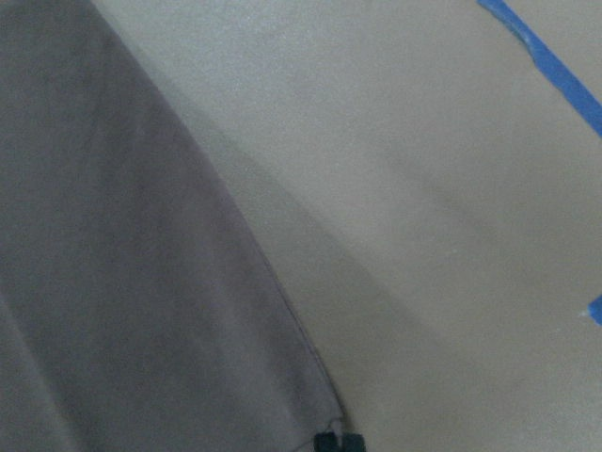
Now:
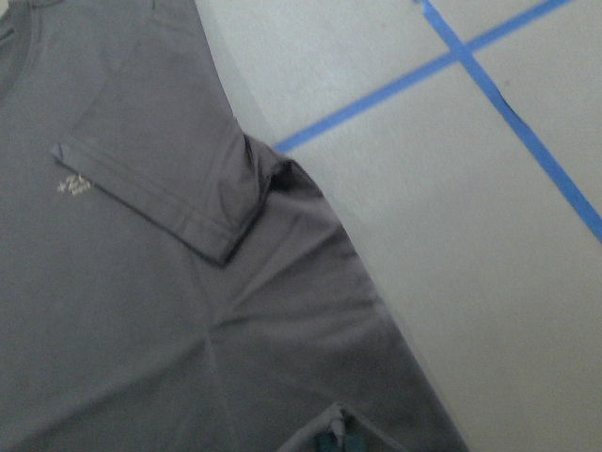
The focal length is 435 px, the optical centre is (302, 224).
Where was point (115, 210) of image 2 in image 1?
out of view
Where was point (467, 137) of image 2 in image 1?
out of view
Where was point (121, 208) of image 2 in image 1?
out of view
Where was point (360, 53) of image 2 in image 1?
out of view
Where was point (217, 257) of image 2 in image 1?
out of view
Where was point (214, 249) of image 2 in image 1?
out of view
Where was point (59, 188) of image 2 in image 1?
out of view
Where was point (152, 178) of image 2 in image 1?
out of view
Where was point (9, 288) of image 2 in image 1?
out of view
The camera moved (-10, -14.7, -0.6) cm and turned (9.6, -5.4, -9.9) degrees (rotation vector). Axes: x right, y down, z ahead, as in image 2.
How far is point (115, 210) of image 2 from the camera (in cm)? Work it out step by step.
Same point in image 1: out of view, so can't triangulate
Depth ~ 31.6 cm
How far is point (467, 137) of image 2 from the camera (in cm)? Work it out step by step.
Same point in image 1: out of view, so can't triangulate
Depth ~ 28.9 cm
